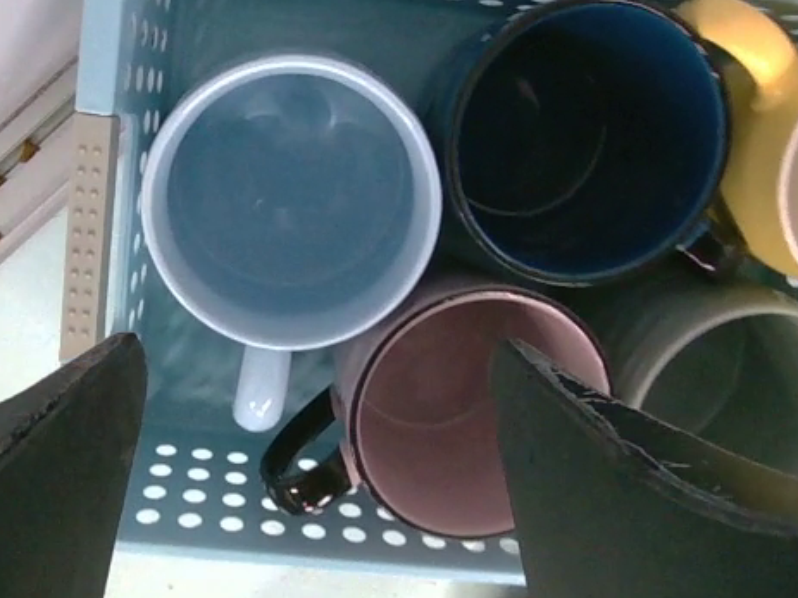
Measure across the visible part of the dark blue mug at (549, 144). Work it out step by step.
Real size ~ 8.8 cm
Opposite edges: (439, 157), (729, 123)
Size in pixels = sqrt((729 - 439)**2 + (157 - 123)**2) = 292 px
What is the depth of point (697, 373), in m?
0.33
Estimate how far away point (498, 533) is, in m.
0.25
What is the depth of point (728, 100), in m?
0.22
